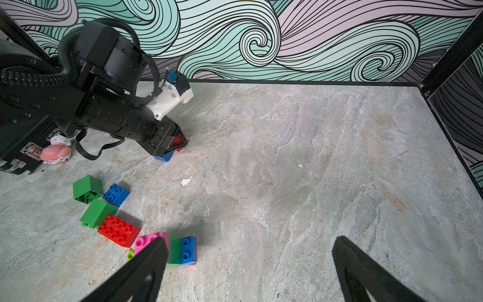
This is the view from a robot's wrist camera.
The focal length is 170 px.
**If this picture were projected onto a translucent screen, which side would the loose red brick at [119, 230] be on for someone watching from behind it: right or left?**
Right.

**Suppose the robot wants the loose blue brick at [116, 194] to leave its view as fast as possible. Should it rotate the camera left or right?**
Right.

